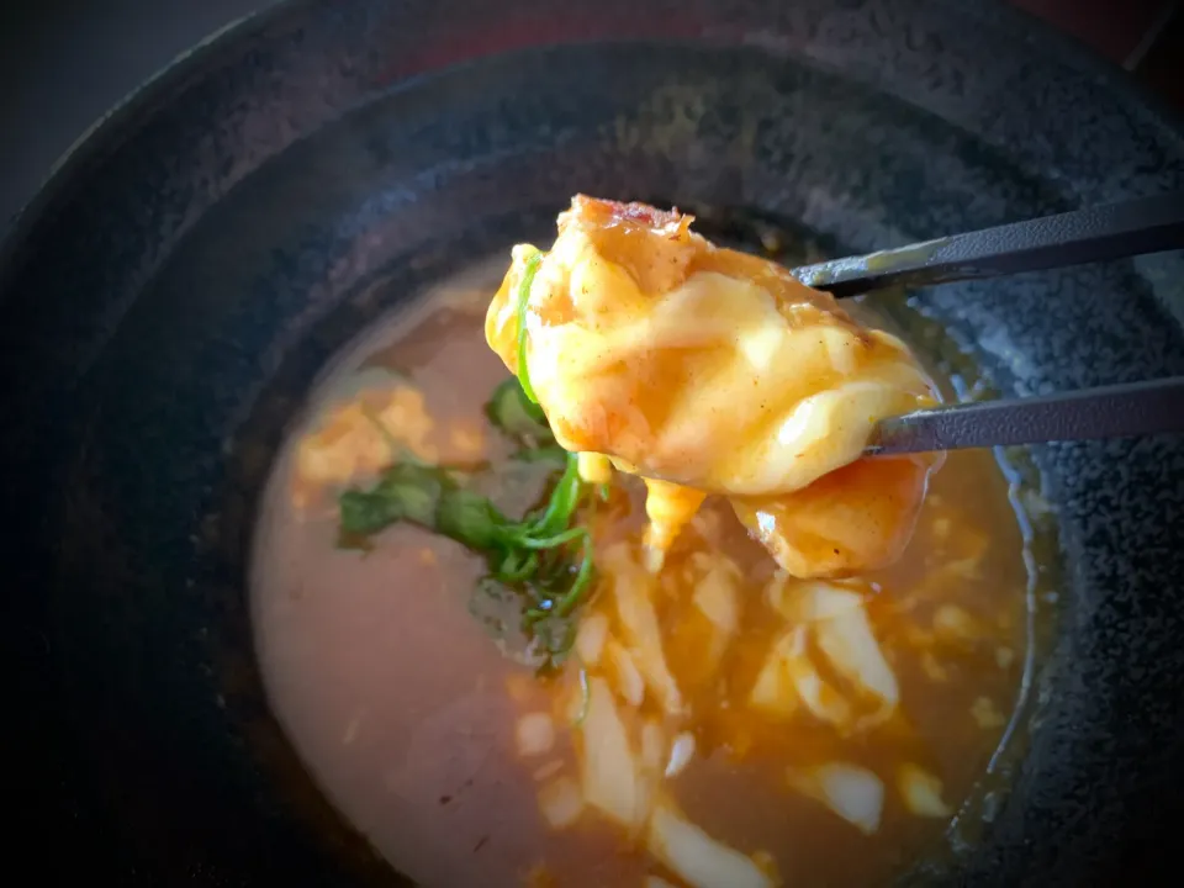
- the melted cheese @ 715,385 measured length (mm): 53
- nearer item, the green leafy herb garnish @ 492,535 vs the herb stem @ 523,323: herb stem
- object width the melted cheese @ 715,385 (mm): 35
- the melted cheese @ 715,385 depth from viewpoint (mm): 145
